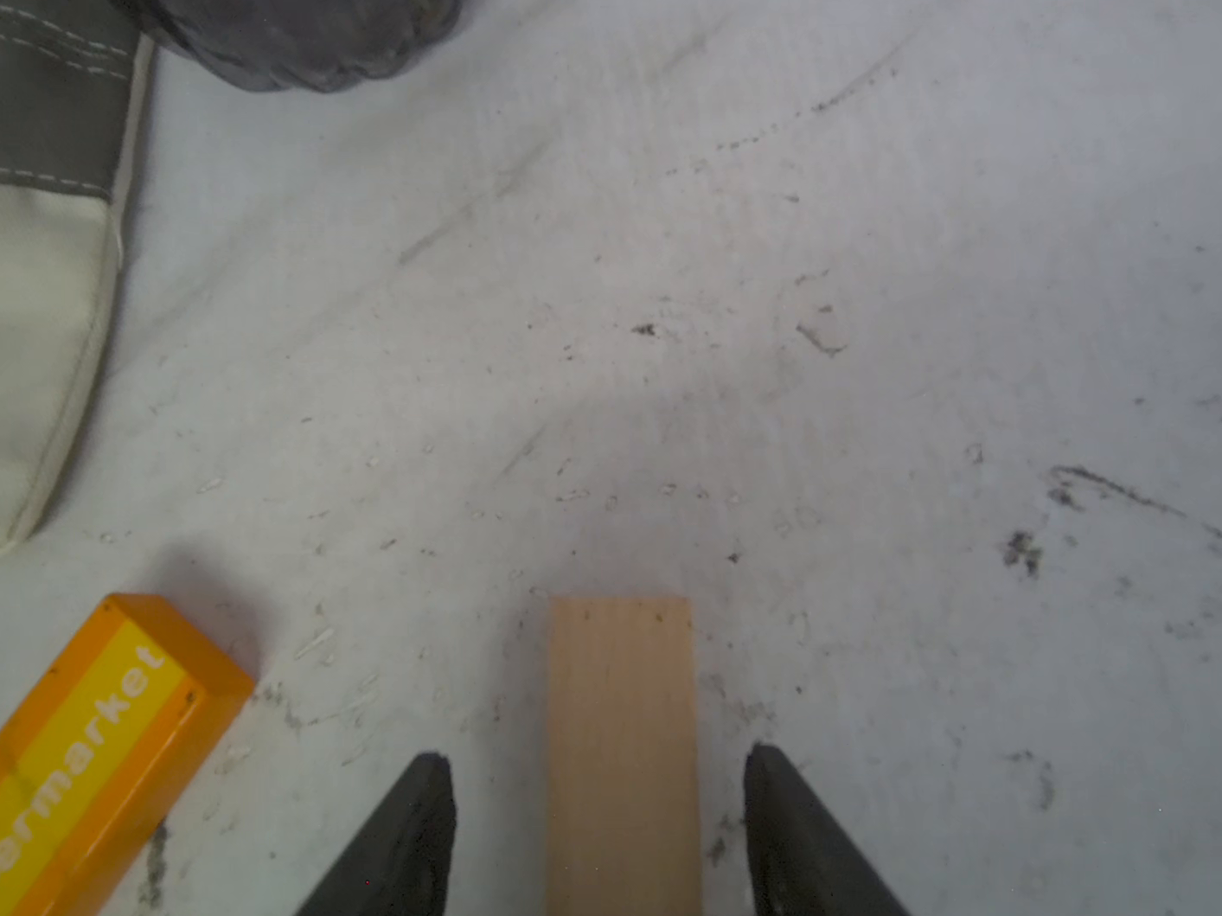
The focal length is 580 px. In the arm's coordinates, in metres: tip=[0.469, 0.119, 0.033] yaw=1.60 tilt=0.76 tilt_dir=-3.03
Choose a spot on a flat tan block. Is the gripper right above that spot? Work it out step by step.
Flat tan block: at (623, 790)
Spot straight below the gripper: (584, 779)
Gap right in the picture ~ 0.006 m
Gap up in the picture ~ -0.001 m
Picture right, in the arm's axes = (cos(yaw), sin(yaw)) = (cos(1.60), sin(1.60)) = (-0.029, 1.000)
Picture up, in the arm's axes = (-sin(yaw), cos(yaw)) = (-1.000, -0.029)
Move = gap right * picture right + gap up * picture up = 0.006 * (-0.029, 1.000) + (-0.001) * (-1.000, -0.029) = (0.001, 0.006) m
Target = tip + move = (0.469, 0.119) + (0.001, 0.006) = (0.470, 0.125) m
Length of the move = sqrt(0.001**2 + 0.006**2) = 0.006 m
Lined up (within 0.02 m)? 0.006 < 0.02, so yes
